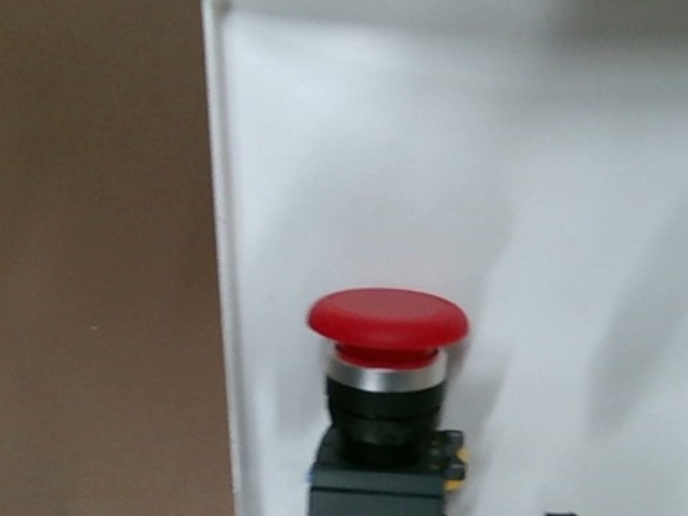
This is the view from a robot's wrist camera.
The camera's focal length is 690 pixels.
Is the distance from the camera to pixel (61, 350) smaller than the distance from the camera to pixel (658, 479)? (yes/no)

no

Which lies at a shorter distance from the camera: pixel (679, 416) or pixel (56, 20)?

pixel (679, 416)

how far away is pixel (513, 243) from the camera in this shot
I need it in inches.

about 7.1 inches

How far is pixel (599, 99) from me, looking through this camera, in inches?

about 6.8 inches

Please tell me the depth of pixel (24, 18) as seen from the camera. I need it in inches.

about 13.4 inches

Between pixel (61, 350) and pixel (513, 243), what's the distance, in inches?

about 10.5 inches

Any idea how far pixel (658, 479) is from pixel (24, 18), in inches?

about 13.1 inches

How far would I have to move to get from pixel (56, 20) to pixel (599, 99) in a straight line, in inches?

about 10.5 inches

